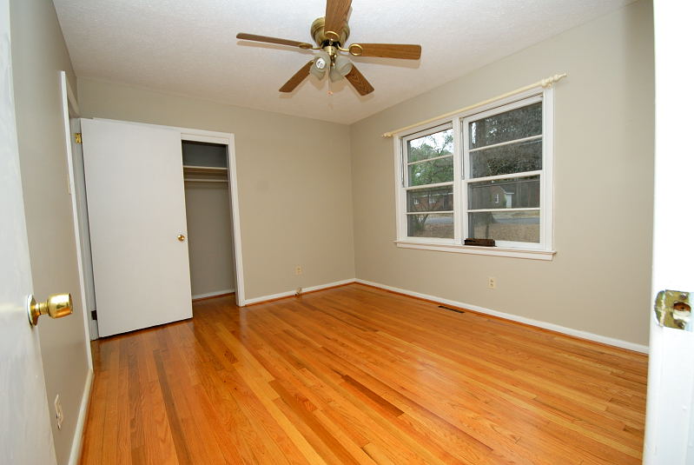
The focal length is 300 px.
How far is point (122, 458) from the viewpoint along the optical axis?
4.86 ft

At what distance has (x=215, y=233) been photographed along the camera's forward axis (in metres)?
4.36

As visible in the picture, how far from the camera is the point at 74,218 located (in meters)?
2.16

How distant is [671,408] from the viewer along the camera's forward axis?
1.90 feet

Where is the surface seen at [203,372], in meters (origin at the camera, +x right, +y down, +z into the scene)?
(-1.08, 1.06, 2.27)

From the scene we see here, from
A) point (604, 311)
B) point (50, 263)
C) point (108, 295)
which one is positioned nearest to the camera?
point (50, 263)

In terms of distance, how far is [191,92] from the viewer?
134 inches

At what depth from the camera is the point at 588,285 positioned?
2496 mm

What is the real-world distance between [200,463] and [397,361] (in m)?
1.41

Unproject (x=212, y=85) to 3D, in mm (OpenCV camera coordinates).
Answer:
(-1452, -1584, 3236)

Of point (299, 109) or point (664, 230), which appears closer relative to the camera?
point (664, 230)

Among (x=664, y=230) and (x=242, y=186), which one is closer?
(x=664, y=230)

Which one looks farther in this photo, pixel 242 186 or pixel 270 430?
pixel 242 186

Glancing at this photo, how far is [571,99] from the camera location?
8.17ft

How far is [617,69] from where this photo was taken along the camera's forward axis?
7.38 feet

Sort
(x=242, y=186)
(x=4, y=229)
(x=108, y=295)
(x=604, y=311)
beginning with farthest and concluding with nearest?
(x=242, y=186), (x=108, y=295), (x=604, y=311), (x=4, y=229)

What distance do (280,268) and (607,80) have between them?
3.89m

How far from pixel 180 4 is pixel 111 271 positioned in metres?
2.48

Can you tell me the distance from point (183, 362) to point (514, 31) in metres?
3.83

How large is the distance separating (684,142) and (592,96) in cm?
247

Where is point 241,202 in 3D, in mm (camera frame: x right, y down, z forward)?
(-1358, -393, 3877)

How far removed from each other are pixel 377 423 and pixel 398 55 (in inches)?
92.6

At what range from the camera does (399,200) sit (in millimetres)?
4137
